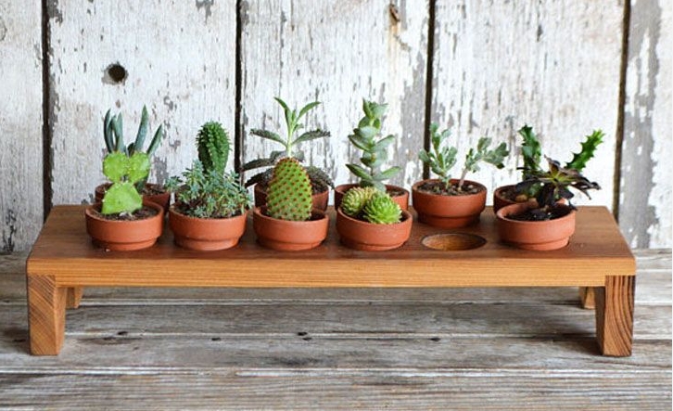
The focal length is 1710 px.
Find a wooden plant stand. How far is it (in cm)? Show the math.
Location: (332, 266)
Edge pixels: (26, 271), (633, 271)
Size in the image = 633 − 26 = 607 px
Actual size ≈ 48.9 cm
Distance = focal length × actual size / size in the image = 1710 × 48.9 / 607 = 137.8 cm
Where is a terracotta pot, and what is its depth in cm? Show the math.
Location: (534, 229)
Edge pixels: (498, 224), (574, 232)
Size in the image = √((574 − 498)² + (232 − 224)²) = 76 px
Actual size ≈ 6.2 cm
Distance = focal length × actual size / size in the image = 1710 × 6.2 / 76 = 139.5 cm
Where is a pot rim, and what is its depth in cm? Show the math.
Location: (145, 203)
Edge pixels: (84, 212), (164, 211)
Size in the image = √((164 − 84)² + (212 − 211)²) = 80 px
Actual size ≈ 6.6 cm
Distance = focal length × actual size / size in the image = 1710 × 6.6 / 80 = 141.1 cm
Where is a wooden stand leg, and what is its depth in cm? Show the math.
Location: (615, 315)
Edge pixels: (614, 355), (616, 276)
Size in the image = √((616 − 614)² + (355 − 276)²) = 79 px
Actual size ≈ 6.4 cm
Distance = focal length × actual size / size in the image = 1710 × 6.4 / 79 = 138.5 cm
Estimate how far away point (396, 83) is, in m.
1.621
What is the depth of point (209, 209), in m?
1.390
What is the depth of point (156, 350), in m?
1.392
